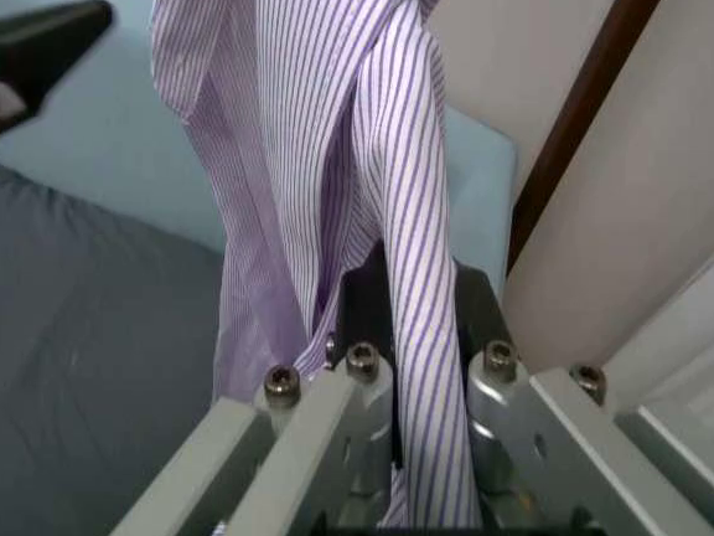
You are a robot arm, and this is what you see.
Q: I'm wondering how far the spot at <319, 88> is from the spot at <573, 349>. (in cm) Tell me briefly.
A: The spot at <573, 349> and the spot at <319, 88> sit about 104.6 cm from each other.
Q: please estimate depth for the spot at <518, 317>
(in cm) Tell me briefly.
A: The camera sees the spot at <518, 317> at a depth of 97.7 cm.
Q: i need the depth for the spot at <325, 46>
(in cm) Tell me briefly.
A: Relative to the camera, the spot at <325, 46> sits at a depth of 12.5 cm.
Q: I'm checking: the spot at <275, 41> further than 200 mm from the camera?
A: no
